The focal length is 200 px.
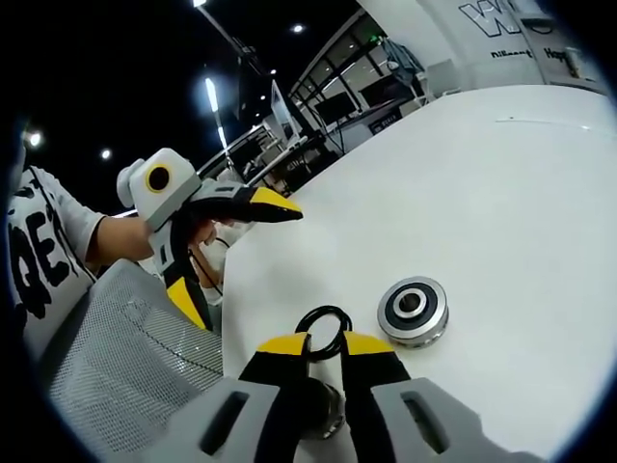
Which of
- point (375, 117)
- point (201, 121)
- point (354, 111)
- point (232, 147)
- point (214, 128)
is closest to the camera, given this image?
point (375, 117)

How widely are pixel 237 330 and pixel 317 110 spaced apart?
255.7 centimetres

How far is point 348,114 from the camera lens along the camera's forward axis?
229.0 cm

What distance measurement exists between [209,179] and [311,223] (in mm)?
177

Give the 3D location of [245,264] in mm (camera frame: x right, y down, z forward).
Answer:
(-137, 51, 365)

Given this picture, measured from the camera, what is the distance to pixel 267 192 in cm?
17.7

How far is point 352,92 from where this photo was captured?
126.43 inches

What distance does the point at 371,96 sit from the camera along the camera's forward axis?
2.606 meters

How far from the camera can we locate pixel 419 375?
80mm

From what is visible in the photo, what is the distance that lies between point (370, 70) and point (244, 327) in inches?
153.28

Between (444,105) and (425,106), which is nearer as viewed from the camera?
(444,105)

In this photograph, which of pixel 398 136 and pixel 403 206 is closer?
pixel 403 206

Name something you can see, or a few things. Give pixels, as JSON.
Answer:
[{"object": "ring", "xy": [323, 323]}]

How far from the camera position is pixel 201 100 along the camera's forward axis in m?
2.535

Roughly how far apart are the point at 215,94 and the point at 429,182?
3.355 m

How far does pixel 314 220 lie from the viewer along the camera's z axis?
33.6cm

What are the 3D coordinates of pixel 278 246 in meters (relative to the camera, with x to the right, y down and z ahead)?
(-0.068, 0.015, 0.339)

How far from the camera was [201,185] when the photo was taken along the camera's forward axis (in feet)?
0.654
